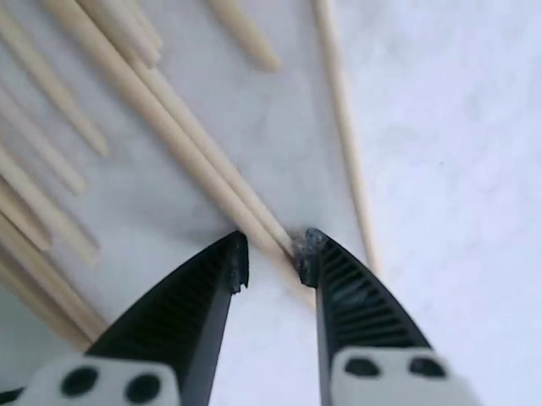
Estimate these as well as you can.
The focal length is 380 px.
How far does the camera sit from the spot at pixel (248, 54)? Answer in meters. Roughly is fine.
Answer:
0.12 m
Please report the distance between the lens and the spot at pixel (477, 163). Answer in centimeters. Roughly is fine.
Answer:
14 cm
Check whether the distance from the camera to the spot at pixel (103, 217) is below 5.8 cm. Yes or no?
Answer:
no
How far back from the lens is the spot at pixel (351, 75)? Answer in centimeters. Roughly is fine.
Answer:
12 cm
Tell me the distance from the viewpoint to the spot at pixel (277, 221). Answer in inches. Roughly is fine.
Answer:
6 in
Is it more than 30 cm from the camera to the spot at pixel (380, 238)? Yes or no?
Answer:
no
